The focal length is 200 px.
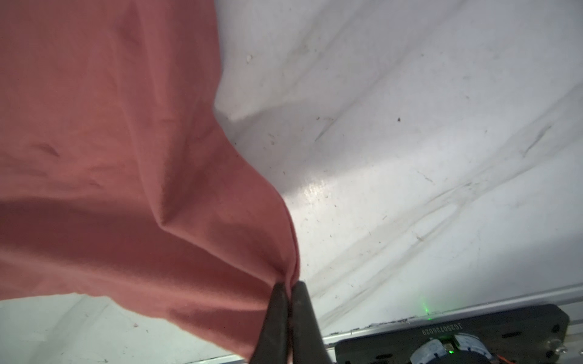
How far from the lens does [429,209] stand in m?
0.14

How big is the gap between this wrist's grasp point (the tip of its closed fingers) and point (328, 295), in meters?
0.10

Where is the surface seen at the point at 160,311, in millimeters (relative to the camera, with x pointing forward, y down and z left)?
(163, 100, 102)

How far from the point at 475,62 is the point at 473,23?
0.02 m

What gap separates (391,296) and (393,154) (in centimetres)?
11.9

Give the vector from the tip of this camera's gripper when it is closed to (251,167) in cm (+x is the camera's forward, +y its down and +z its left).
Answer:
(3.8, -5.6, 2.3)

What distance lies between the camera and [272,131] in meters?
0.12

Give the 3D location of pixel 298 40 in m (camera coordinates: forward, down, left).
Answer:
(0.108, -0.068, -0.005)

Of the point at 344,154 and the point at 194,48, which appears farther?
the point at 344,154

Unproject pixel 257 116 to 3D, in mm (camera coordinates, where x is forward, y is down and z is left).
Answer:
(122, -34, 19)

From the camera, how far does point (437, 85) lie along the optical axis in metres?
0.12

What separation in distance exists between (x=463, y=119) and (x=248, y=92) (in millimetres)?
128

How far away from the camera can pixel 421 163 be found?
131 millimetres

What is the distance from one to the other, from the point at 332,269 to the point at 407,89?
0.425ft

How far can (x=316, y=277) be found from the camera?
167 millimetres

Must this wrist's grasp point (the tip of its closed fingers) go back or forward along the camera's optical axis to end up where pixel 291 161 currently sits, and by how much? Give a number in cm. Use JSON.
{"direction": "forward", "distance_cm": 3.8}

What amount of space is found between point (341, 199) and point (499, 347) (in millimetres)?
207

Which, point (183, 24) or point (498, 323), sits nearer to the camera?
point (183, 24)

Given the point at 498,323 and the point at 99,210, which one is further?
the point at 498,323

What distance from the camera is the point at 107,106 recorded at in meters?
0.11

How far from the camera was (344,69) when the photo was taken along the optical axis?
0.370 feet

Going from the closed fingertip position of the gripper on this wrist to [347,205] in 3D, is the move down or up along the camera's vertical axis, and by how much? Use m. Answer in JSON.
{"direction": "up", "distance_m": 0.032}

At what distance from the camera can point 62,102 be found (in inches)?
4.43

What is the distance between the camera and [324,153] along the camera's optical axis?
0.13 meters

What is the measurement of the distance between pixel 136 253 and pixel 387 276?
0.19 meters

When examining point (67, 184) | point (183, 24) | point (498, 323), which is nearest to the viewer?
point (183, 24)

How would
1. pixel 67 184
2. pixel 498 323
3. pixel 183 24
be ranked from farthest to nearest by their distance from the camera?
pixel 498 323 > pixel 67 184 > pixel 183 24
